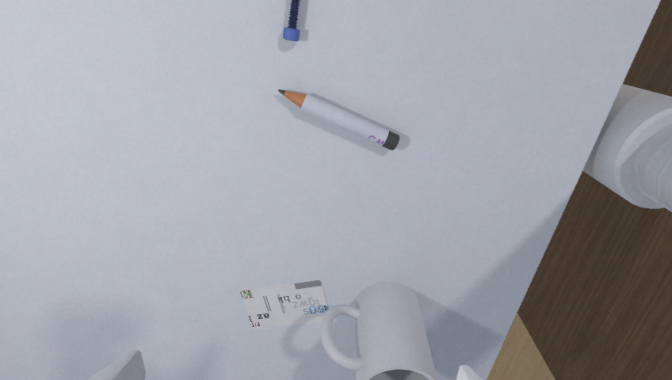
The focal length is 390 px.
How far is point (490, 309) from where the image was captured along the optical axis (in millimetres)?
407

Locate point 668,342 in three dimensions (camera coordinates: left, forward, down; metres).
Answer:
(-0.466, 0.547, 0.214)

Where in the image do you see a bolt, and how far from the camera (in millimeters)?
[292,29], 289 millimeters

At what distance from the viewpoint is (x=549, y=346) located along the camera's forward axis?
80.0 cm

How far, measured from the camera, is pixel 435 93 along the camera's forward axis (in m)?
0.317

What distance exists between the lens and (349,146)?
338 millimetres

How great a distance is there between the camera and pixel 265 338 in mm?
433

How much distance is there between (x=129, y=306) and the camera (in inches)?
16.49

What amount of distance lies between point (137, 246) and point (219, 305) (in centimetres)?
10.3

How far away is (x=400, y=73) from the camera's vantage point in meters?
0.311

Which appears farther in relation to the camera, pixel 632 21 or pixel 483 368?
pixel 483 368

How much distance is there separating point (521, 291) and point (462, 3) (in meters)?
0.281

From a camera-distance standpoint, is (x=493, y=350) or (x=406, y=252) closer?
(x=406, y=252)

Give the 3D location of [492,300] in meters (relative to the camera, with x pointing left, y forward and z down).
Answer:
(-0.161, 0.403, 0.114)

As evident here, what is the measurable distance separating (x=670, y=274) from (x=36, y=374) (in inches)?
33.41

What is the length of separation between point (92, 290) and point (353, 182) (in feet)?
0.989

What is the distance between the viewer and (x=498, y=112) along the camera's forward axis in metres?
0.322

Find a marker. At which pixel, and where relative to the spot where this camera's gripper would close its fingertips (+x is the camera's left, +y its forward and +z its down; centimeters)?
(343, 119), offset (-1.7, 19.6, -11.1)
